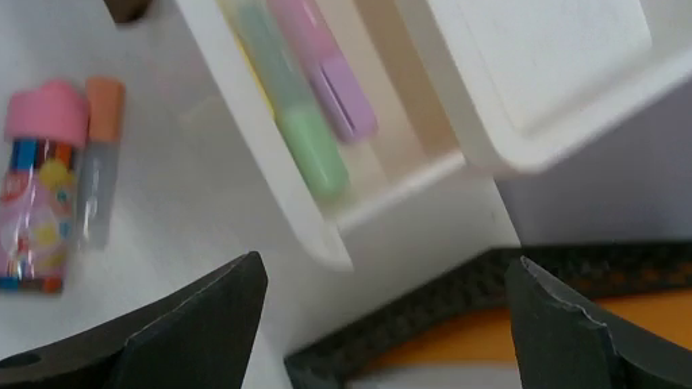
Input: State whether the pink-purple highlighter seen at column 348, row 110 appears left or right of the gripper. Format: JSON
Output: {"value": "left"}
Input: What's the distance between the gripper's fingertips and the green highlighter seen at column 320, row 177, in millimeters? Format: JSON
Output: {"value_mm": 139}
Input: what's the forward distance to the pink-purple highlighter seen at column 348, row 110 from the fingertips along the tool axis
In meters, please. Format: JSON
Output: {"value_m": 0.138}
